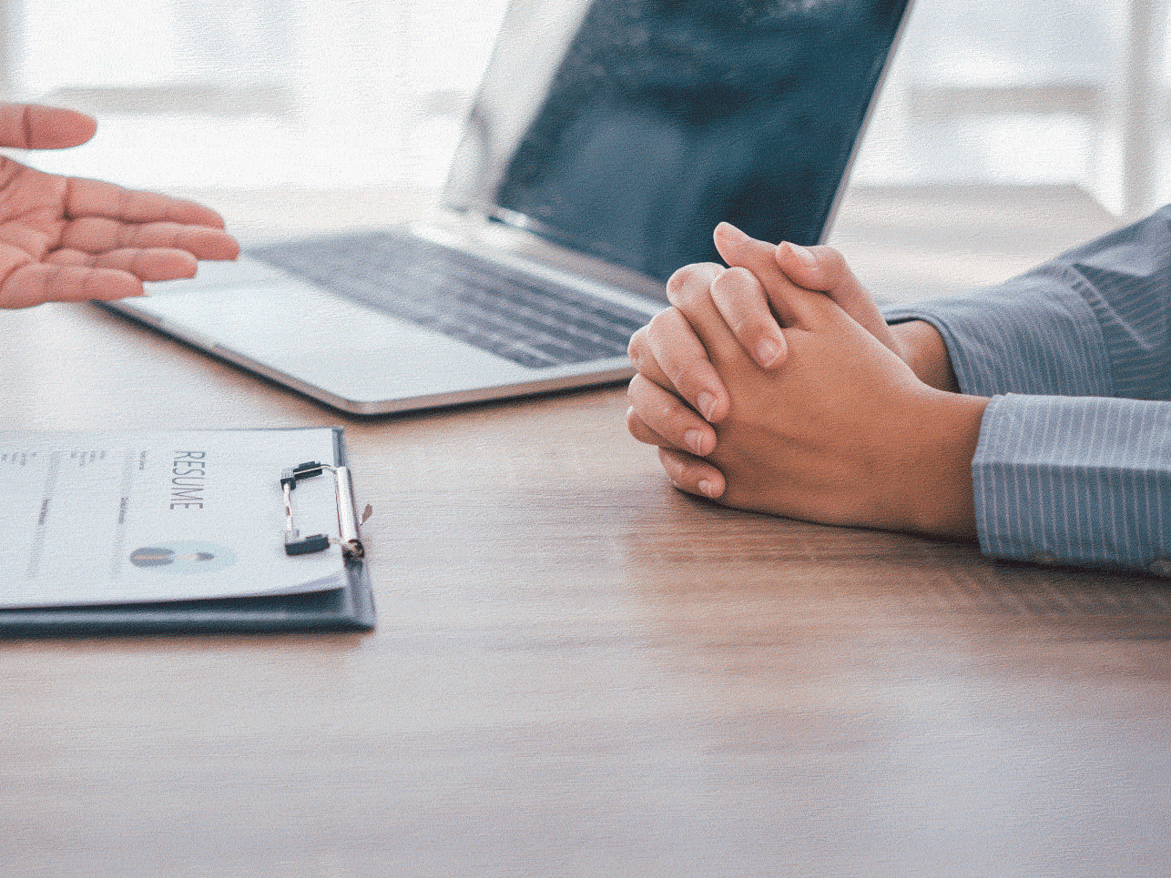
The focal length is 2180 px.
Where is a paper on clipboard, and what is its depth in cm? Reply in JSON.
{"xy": [100, 519], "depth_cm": 86.2}
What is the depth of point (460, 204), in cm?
136.3
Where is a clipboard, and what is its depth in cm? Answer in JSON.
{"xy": [170, 613], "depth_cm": 80.4}
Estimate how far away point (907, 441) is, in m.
0.920
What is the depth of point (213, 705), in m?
0.760
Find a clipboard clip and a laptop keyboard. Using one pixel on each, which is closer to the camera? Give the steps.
Clipboard clip: pixel (340, 509), depth ≈ 87.0 cm
Laptop keyboard: pixel (463, 296), depth ≈ 119.4 cm
Compare the depths: 87.0 < 119.4
Closer to the camera: clipboard clip
